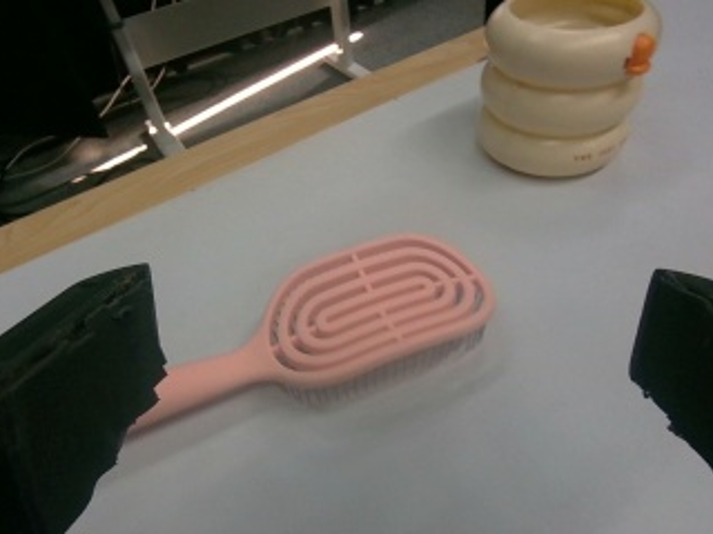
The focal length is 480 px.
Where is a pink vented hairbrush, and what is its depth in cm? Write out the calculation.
Pixel: (384, 308)
Edge pixels: (282, 285), (327, 399)
Size in pixels = sqrt((327 - 282)^2 + (399 - 285)^2) = 123 px
Real size: about 6.1 cm
Distance = focal length * real size / size in pixels = 480 * 6.1 / 123 = 23.8 cm
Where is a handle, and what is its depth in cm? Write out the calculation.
Pixel: (201, 381)
Edge pixels: (188, 363), (204, 403)
Size in pixels = sqrt((204 - 188)^2 + (403 - 363)^2) = 43 px
Real size: about 2.0 cm
Distance = focal length * real size / size in pixels = 480 * 2.0 / 43 = 22.3 cm
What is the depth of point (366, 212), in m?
0.330
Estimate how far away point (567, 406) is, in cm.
22.1
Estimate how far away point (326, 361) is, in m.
0.215
